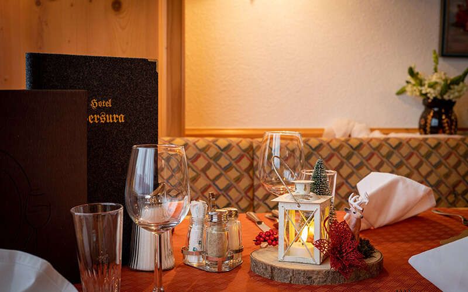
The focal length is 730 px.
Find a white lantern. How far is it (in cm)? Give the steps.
Pixel: (302, 227)
Opposite edges: (297, 262), (310, 193)
Span in pixels = √((310 - 297)² + (262 - 193)²) = 70 px
Actual span ≈ 10.4 cm
Distance = focal length × actual span / span in pixels = 730 × 10.4 / 70 = 108.5 cm
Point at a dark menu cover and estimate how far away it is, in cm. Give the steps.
Pixel: (106, 114)
Opposite edges: (87, 56), (127, 261)
Span in pixels = √((127 - 87)² + (261 - 56)²) = 209 px
Actual span ≈ 31.5 cm
Distance = focal length × actual span / span in pixels = 730 × 31.5 / 209 = 110.0 cm
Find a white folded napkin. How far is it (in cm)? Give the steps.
Pixel: (392, 198)
Opposite edges: (360, 193), (433, 195)
Span in pixels = √((433 - 360)² + (195 - 193)²) = 73 px
Actual span ≈ 14.4 cm
Distance = focal length × actual span / span in pixels = 730 × 14.4 / 73 = 144.0 cm
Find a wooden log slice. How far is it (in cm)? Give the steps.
Pixel: (308, 271)
Opposite edges: (250, 266), (379, 272)
Span in pixels = √((379 - 250)² + (272 - 266)²) = 129 px
Actual span ≈ 18.5 cm
Distance = focal length × actual span / span in pixels = 730 × 18.5 / 129 = 104.7 cm
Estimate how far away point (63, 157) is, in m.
1.017
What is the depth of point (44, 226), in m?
1.009
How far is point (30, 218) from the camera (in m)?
0.999
